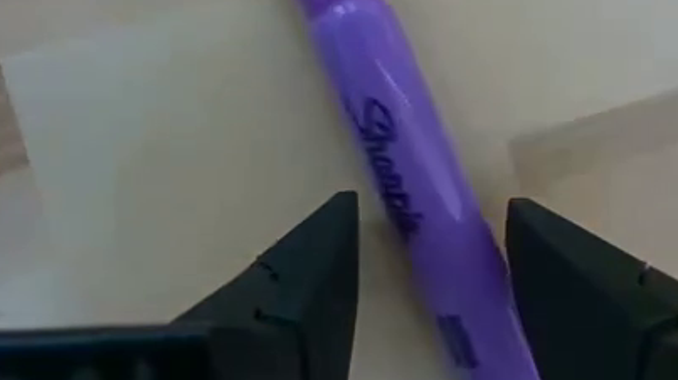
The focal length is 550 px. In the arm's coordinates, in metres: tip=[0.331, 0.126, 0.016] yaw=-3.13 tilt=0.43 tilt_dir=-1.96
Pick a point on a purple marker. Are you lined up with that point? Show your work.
Purple marker: at (382, 177)
Spot straight below the gripper: (440, 219)
Error right in the picture ~ -0.013 m
Error up in the picture ~ 0.009 m
Picture right, in the arm's axes = (cos(yaw), sin(yaw)) = (cos(-3.13), sin(-3.13)) = (-1.000, -0.012)
Picture up, in the arm's axes = (-sin(yaw), cos(yaw)) = (0.012, -1.000)
Move = error right * picture right + error up * picture up = -0.013 * (-1.000, -0.012) + 0.009 * (0.012, -1.000) = (0.013, -0.009) m
Goal = tip + move = (0.331, 0.126) + (0.013, -0.009) = (0.344, 0.117) m
Distance to move = sqrt(0.013**2 + (-0.009)**2) = 0.016 m
Lined up (within 0.02 m)? 0.016 < 0.02, so yes
